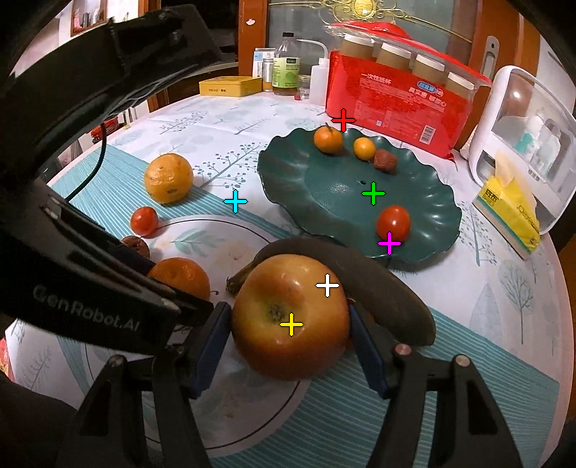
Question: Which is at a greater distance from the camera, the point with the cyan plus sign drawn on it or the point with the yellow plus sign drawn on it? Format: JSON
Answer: {"result": "point with the cyan plus sign drawn on it"}

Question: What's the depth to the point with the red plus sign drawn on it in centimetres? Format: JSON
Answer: {"result_cm": 38.5}

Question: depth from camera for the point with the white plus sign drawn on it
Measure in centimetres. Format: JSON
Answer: {"result_cm": 9.9}

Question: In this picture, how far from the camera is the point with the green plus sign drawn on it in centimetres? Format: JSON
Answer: {"result_cm": 22.9}

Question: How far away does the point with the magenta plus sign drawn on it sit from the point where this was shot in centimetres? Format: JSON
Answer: {"result_cm": 17.8}

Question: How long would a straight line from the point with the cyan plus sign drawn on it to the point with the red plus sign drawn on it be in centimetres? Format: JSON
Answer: {"result_cm": 31.9}

